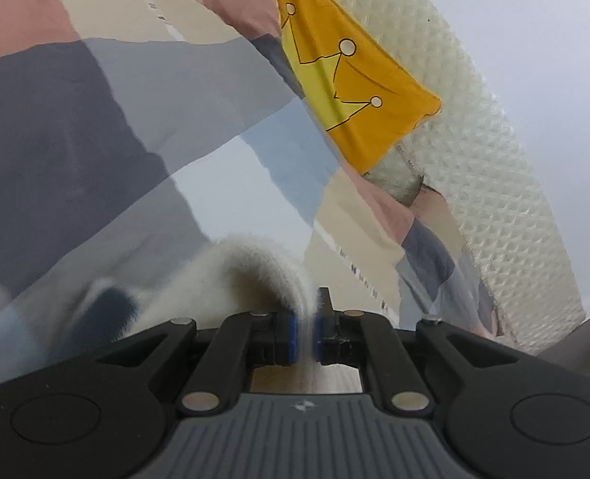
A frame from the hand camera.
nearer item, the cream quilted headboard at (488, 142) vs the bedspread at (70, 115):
The bedspread
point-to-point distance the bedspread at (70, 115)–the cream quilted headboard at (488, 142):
111.8cm
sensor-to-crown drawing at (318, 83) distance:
79.6cm
